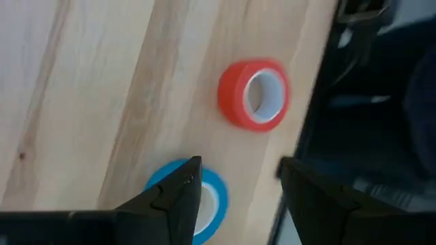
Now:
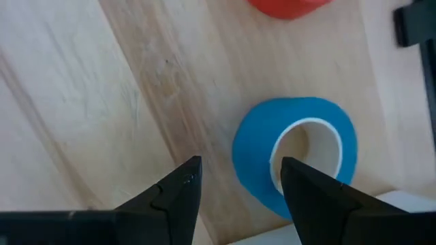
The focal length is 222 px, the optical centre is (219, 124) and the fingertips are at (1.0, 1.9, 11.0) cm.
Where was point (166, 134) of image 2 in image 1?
[119, 136]
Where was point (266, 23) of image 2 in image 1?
[219, 118]
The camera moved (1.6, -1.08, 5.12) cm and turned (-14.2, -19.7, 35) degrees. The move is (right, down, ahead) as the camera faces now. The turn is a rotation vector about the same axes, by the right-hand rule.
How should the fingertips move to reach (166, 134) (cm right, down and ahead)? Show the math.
Same point in image 1: (119, 136)
Lens distortion: small
With the camera's turn undone = (119, 136) rotated by (14.2, 19.7, -35) degrees = (204, 114)
Disparity in x = 204 − 166 = 38 px
Pixels from centre = 204 − 219 = -15 px
Depth = (focal length × move right − pixels from centre × move ahead) ÷ disparity = (222 × 1.6 − (-15) × 5.12) ÷ 38 = (355.2 − (-76.8)) ÷ 38 = 432 ÷ 38 = 11.4 cm
Right of the camera = (x − centre x) × depth ÷ focal length = (166 − 219) × 11.4 ÷ 222 = -2.7 cm
Down from the camera = (y − centre y) × depth ÷ focal length = (134 − 124) × 11.4 ÷ 222 = 0.5 cm
Offset = (right, down, depth) − fingertips = (-2.7, 0.5, 11.4) − (1.0, 1.9, 11.0) = (-3.7, -1.4, 0.4) cm
Between the fingers? maybe
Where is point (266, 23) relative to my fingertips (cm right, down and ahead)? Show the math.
Same point in image 1: (219, 118)
Lens distortion: small, but the parallax is too slight for a reliable depth
Depth ≈ 11.9 cm
Right of the camera = (x − centre x) × depth ÷ focal length = (266 − 219) × 11.9 ÷ 222 = 2.5 cm
Down from the camera = (y − centre y) × depth ÷ focal length = (23 − 124) × 11.9 ÷ 222 = -5.4 cm
Offset = (right, down, depth) − fingertips = (2.5, -5.4, 11.9) − (1.0, 1.9, 11.0) = (1.5, -7.3, 0.9) cm
Between the fingers? no
